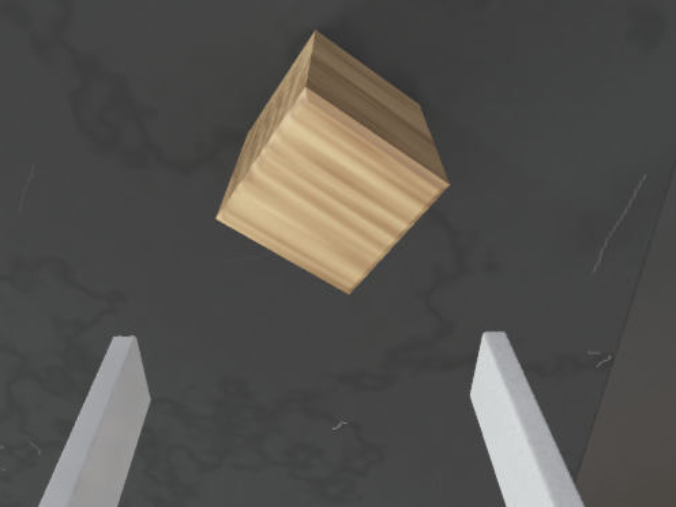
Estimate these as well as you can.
### If I'm looking through this camera, how far away is the block at [334, 168], in inches? Round it. Just the number.
4

### Please tell me the depth of the spot at [139, 153] as seen from the camera. (in inches) Round it. Just the number.
5

### How far is the spot at [36, 18] from me, looking through this camera, in inches? Round it. Just the number.
5

### Is the spot at [108, 89] more remote from the camera than the spot at [600, 275]?
No

### Any idea how far the block at [334, 168] is from the spot at [108, 89], in inches? Round it. Just the number.
3

### Can you tell me whether the spot at [30, 303] or the spot at [273, 62] is closer to the camera?
spot at [273, 62]

